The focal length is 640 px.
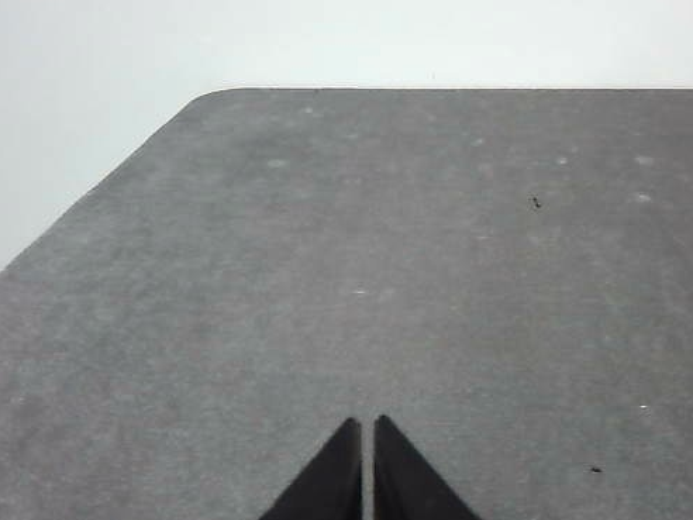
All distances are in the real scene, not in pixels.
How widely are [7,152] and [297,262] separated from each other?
0.56 m

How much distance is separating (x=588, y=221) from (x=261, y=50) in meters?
0.42

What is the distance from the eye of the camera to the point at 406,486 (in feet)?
0.30

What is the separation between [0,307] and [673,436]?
35.3 cm

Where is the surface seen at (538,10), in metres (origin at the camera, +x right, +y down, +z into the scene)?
(0.190, -0.246, 0.637)

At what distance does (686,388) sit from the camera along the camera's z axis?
28.9 cm

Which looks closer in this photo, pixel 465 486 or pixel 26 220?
pixel 465 486

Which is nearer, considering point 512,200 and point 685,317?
point 685,317

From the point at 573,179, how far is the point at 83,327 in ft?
1.17

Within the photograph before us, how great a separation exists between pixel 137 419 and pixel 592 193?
345mm

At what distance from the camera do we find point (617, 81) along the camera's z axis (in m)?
0.66

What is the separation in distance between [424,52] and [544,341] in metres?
0.43

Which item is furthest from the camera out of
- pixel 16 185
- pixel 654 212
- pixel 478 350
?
pixel 16 185

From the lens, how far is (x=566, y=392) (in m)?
0.29

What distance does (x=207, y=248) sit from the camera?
41.7 centimetres

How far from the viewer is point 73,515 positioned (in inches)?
9.74

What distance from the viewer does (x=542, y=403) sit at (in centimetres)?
28.5

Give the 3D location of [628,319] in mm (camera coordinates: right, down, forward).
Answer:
(150, 31, 335)

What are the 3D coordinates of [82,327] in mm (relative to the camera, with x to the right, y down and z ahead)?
(-142, 37, 350)

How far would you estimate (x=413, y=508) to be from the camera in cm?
8.6

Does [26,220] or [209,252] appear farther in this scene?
[26,220]

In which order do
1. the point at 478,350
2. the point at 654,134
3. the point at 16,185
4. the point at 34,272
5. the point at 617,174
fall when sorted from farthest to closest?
the point at 16,185, the point at 654,134, the point at 617,174, the point at 34,272, the point at 478,350

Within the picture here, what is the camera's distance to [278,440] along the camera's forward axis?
27.4 centimetres
